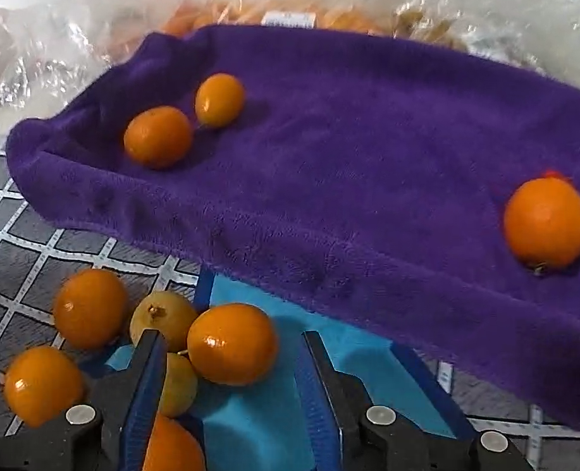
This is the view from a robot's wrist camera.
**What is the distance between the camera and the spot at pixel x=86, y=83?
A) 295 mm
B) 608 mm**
A) 295 mm

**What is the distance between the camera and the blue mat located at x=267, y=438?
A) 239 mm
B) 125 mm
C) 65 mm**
B) 125 mm

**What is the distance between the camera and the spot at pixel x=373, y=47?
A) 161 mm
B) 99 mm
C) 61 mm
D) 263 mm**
D) 263 mm

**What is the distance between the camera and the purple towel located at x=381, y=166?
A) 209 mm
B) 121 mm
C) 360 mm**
A) 209 mm

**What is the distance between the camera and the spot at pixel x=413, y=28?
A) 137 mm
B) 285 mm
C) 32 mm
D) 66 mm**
B) 285 mm

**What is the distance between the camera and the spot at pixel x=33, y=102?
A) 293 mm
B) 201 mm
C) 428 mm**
A) 293 mm

